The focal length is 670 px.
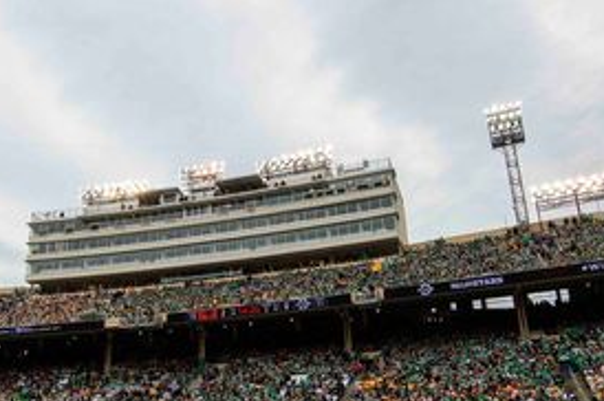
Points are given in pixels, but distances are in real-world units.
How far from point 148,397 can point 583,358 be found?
20090mm

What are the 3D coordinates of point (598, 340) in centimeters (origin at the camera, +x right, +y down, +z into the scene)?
(1261, 629, 3016)

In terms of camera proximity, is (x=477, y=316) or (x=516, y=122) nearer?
(x=477, y=316)

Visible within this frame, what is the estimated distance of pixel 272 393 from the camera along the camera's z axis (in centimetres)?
3060

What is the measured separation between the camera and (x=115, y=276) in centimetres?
6887

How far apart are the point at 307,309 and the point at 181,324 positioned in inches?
306

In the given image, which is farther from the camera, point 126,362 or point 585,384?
point 126,362

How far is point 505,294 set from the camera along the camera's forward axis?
1357 inches

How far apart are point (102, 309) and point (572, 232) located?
2984 cm

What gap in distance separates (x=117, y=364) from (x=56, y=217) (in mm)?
38225

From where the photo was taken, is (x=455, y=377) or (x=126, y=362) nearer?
(x=455, y=377)

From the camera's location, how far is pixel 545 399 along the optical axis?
83.4ft

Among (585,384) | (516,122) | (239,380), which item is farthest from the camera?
(516,122)

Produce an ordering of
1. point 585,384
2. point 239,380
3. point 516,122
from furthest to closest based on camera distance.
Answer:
point 516,122, point 239,380, point 585,384

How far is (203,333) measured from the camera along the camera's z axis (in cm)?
3788

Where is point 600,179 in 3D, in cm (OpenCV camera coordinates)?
(2359, -114, 5801)

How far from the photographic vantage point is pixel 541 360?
2929 centimetres

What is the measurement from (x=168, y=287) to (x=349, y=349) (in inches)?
704

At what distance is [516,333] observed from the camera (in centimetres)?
3306

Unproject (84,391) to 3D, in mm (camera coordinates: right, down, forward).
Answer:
(-11997, 10555, 34354)

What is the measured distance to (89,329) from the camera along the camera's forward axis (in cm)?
3652

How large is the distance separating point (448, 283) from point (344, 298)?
200 inches

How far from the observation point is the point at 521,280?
32859 millimetres
